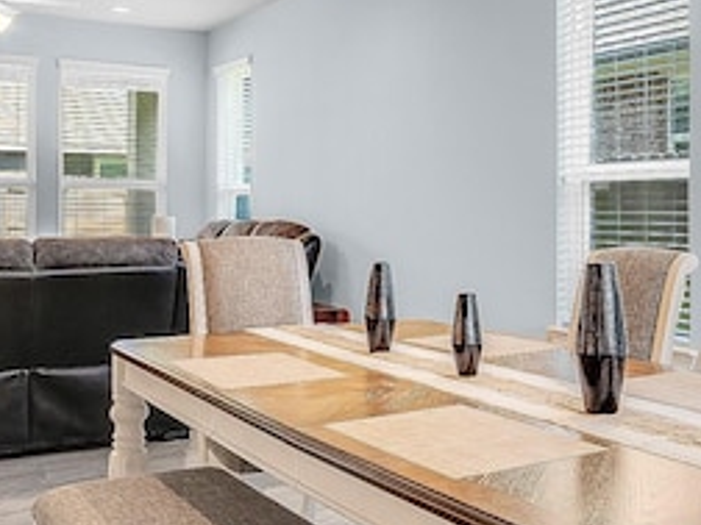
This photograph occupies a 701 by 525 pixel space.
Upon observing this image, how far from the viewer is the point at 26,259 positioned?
4673mm

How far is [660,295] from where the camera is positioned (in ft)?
8.05

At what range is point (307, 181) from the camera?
7.14 m

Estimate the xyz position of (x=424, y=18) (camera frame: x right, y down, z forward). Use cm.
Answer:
(42, -138, 560)

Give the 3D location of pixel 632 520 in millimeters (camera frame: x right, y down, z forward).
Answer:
(318, 293, 1113)

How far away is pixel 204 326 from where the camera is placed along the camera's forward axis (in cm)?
311

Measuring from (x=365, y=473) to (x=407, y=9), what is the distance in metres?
4.72

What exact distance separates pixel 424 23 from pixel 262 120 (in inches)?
99.9

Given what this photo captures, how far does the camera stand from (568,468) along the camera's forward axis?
135 cm

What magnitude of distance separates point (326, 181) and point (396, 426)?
5.29m

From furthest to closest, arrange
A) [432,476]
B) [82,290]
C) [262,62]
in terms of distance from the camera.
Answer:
[262,62] → [82,290] → [432,476]

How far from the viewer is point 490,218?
5.03 m

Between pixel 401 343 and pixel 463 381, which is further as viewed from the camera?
pixel 401 343

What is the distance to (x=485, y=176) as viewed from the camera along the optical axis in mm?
5067

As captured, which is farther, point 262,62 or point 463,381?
point 262,62

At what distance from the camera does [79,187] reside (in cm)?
886

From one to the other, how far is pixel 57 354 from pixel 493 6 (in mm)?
2595

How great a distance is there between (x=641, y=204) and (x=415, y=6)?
7.11 ft

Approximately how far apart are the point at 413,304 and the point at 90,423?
181 cm

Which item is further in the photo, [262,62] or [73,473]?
[262,62]

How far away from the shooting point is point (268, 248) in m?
3.27

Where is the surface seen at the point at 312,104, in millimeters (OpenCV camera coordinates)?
(-239, -1093, 7015)

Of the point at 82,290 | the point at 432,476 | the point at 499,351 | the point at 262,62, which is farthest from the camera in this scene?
the point at 262,62
